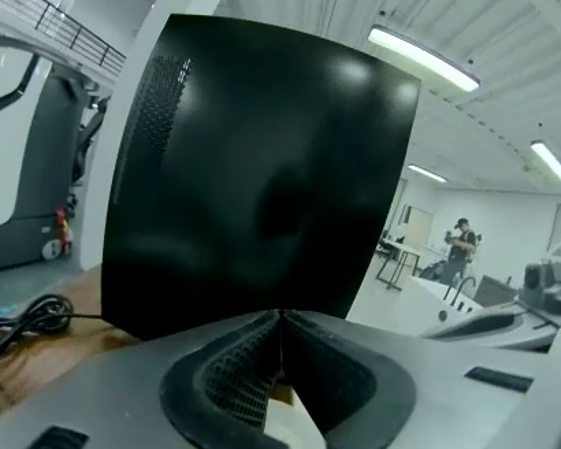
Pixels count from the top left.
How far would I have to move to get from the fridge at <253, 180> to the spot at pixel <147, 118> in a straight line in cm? 28.4
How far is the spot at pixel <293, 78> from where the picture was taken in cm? 34.5
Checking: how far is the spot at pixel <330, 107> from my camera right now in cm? 35.4
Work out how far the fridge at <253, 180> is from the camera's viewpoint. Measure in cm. 39.2
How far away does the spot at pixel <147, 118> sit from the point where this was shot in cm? 37.6
